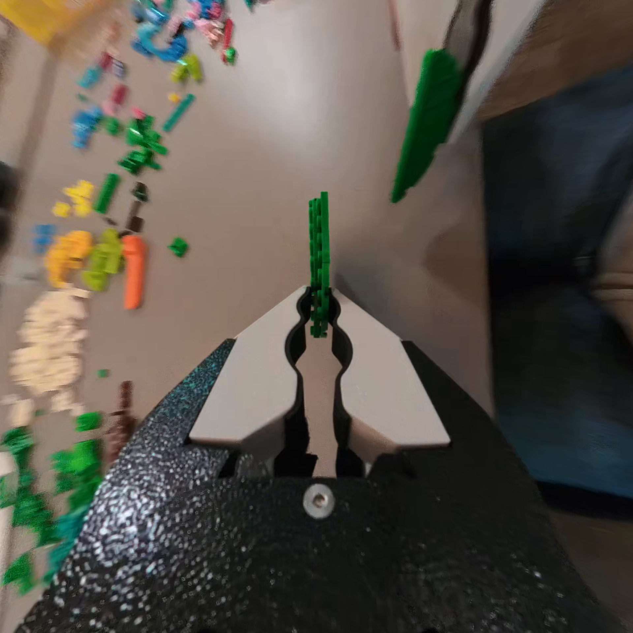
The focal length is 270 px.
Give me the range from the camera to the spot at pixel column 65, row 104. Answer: about 389mm
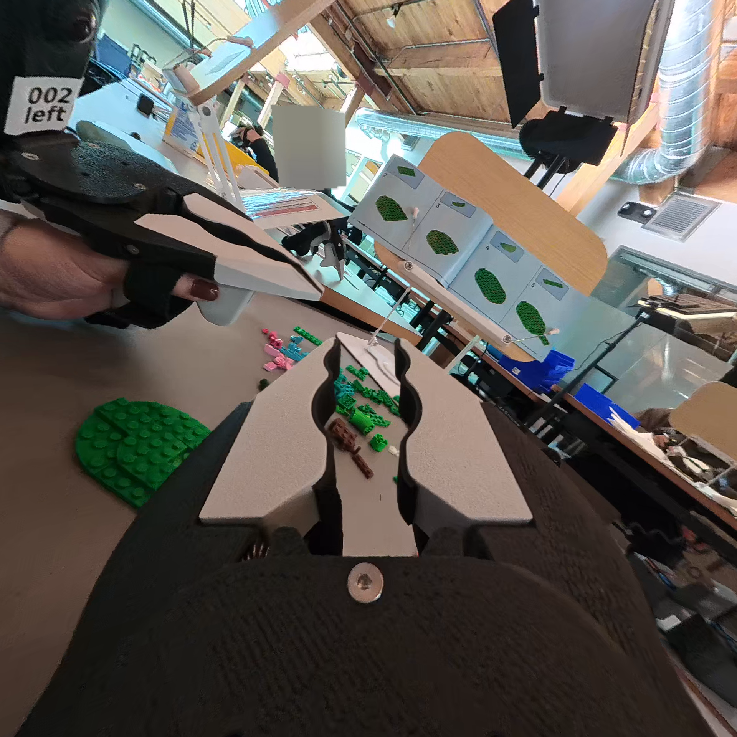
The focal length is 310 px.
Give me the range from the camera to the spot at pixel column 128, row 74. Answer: about 3535mm
